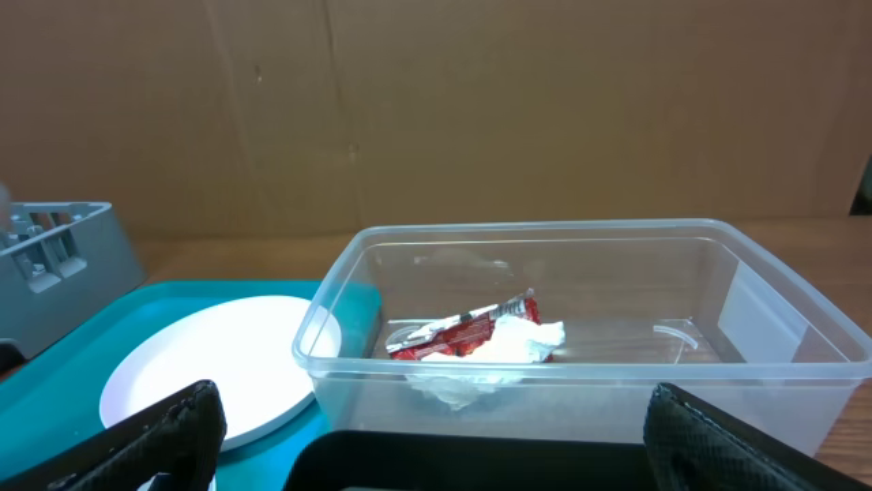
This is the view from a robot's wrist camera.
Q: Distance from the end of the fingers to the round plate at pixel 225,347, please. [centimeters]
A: 37.5
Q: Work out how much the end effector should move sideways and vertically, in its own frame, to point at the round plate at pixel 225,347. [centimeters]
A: 19.4 left, 18.7 down
